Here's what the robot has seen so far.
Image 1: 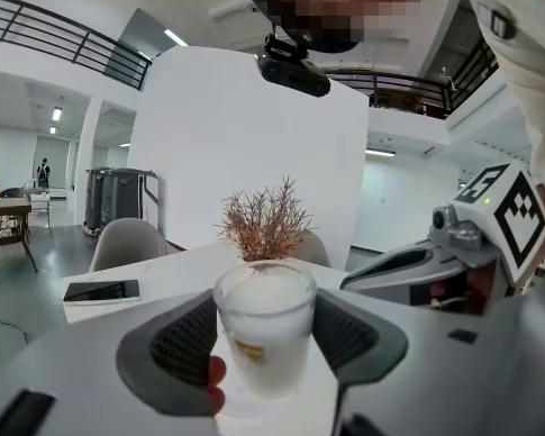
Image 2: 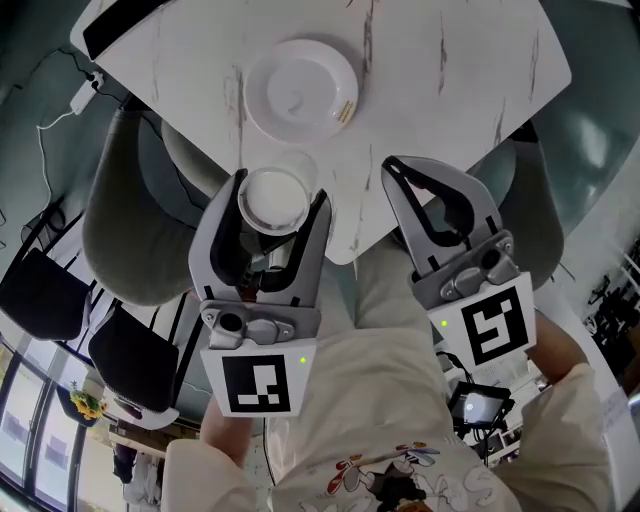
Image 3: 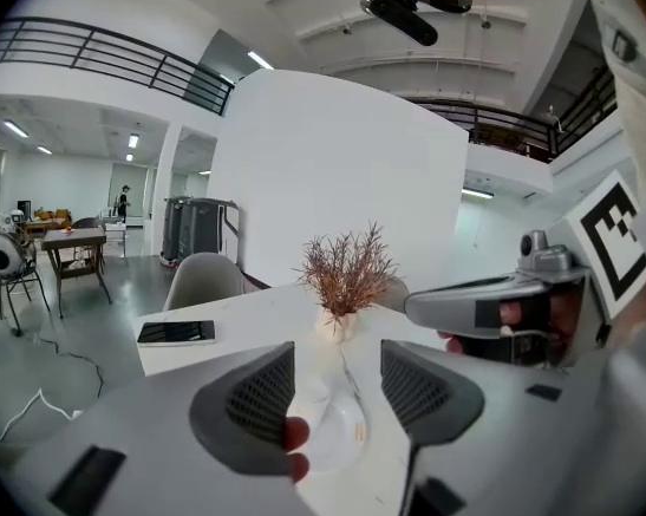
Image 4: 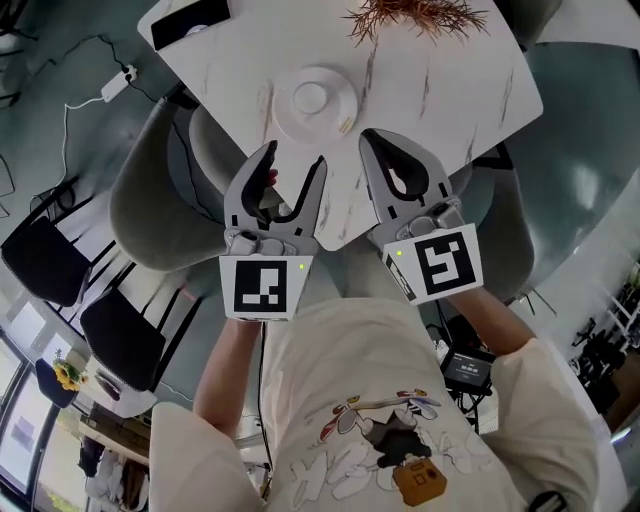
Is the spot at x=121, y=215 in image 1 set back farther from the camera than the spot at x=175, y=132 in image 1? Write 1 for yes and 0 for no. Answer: 0
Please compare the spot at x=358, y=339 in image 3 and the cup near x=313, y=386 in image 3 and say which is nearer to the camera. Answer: The cup near x=313, y=386 in image 3.
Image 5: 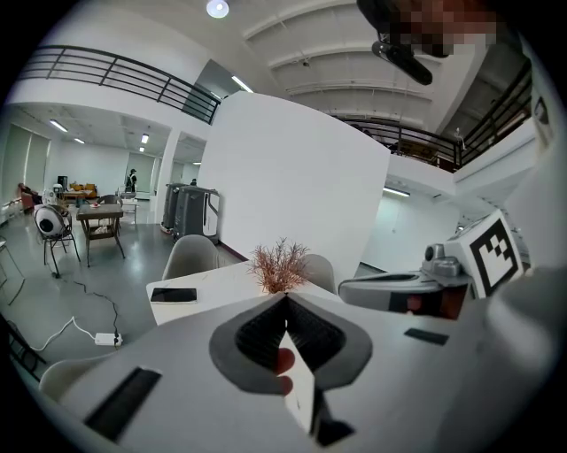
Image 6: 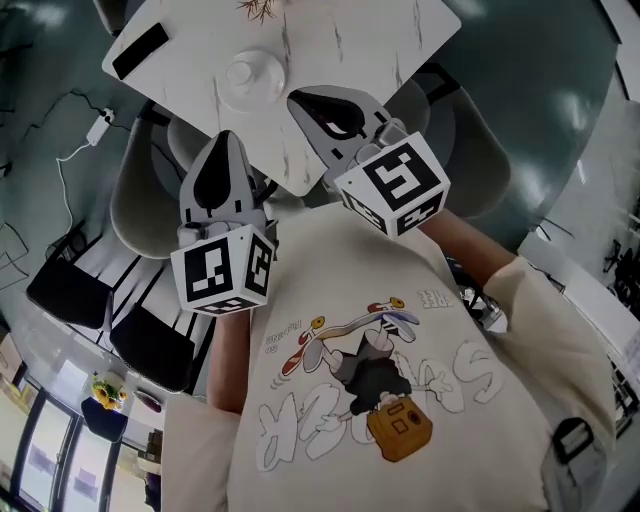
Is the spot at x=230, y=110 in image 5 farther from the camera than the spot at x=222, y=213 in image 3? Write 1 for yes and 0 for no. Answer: 1
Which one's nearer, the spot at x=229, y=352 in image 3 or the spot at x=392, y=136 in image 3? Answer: The spot at x=229, y=352 in image 3.
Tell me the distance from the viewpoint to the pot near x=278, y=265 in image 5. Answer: Approx. 0.44 m.
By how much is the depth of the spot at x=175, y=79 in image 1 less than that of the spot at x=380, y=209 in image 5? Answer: 1.36 m.
